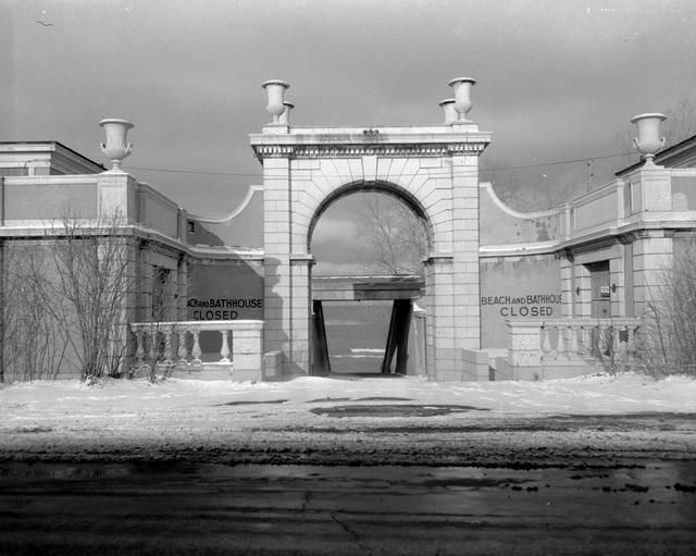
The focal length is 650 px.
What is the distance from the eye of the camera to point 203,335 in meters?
20.9

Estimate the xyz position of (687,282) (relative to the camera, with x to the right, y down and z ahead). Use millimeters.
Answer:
(7029, 90, 13367)

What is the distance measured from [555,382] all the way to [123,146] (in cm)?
1082

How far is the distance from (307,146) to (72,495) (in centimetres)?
1459

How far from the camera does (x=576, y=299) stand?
19.3 metres

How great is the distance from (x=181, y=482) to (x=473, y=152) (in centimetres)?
1511

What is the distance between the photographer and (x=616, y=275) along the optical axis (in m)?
16.5

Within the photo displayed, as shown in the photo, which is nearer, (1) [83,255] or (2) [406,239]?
(1) [83,255]

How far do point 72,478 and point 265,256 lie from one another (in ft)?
43.0

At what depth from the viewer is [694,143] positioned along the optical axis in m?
17.9

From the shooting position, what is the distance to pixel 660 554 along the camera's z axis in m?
4.20

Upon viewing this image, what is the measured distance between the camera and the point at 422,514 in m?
5.03

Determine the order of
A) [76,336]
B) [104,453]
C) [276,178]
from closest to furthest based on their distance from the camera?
[104,453] < [76,336] < [276,178]

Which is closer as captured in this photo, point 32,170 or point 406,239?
point 32,170

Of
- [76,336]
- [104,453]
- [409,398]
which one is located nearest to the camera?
[104,453]

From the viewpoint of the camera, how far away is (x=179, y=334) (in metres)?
14.7

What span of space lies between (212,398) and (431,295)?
31.6ft

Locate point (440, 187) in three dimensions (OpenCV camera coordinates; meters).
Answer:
(2.74, -2.66, 19.08)

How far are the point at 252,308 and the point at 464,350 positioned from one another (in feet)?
23.2

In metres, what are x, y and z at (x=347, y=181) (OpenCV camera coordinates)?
(-0.02, -2.86, 19.08)

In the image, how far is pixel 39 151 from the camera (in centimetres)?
1912

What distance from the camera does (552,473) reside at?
6.07 metres
